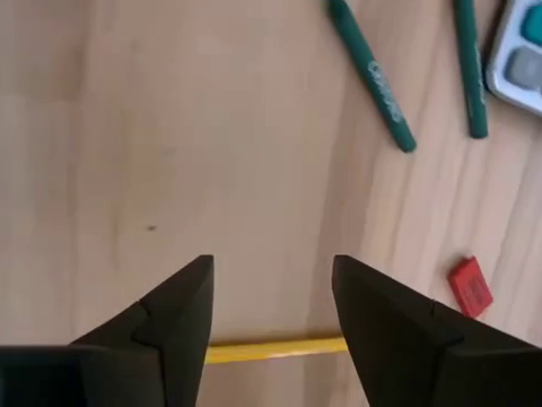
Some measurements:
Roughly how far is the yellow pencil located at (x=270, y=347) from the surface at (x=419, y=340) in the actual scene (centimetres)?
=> 12.9 cm
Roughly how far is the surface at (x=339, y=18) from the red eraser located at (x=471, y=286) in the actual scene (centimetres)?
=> 18.2 cm
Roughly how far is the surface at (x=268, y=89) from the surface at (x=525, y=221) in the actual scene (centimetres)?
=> 20.6 cm
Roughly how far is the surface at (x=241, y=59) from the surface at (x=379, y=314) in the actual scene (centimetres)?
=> 11.3 cm
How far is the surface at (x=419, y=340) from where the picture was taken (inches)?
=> 2.6 in
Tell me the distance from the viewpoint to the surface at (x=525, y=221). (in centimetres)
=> 25.5 cm
